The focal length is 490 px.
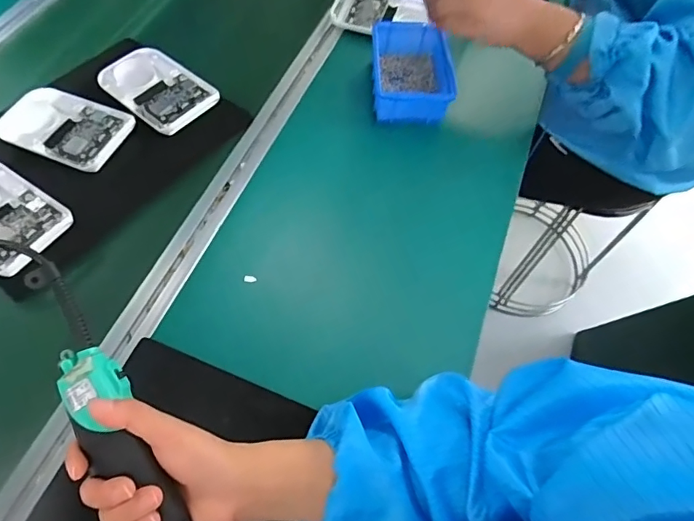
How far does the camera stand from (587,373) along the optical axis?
32.9 centimetres

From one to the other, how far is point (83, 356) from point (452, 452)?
10.84 inches

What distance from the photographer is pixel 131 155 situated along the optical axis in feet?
1.87

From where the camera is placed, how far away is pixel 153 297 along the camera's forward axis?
0.49m

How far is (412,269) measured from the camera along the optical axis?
0.59 metres

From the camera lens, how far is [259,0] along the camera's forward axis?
2.548 ft

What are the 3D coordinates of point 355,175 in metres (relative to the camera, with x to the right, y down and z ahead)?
(0.008, -0.112, 0.642)

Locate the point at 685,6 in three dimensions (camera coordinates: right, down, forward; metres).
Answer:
(0.355, -0.269, 0.549)

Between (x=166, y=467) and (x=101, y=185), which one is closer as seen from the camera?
(x=166, y=467)

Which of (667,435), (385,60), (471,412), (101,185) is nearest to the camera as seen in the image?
(667,435)

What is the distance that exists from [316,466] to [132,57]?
570mm

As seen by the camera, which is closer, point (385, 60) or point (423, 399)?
point (423, 399)

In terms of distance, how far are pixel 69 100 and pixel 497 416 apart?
0.60 metres

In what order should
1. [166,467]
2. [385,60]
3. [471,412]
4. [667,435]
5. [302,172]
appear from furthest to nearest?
[385,60], [302,172], [471,412], [166,467], [667,435]

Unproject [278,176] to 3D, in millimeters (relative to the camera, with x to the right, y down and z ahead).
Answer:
(-87, -105, 603)

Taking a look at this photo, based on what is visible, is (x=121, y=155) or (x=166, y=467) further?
(x=121, y=155)

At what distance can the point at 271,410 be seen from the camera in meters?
0.44

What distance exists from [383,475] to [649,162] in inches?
19.95

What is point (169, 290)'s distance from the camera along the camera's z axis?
0.50 meters

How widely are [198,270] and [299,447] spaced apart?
236mm

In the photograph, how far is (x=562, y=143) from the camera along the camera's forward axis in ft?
2.69

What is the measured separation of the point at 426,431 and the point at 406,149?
15.41 inches

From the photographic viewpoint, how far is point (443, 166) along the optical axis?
0.64 metres
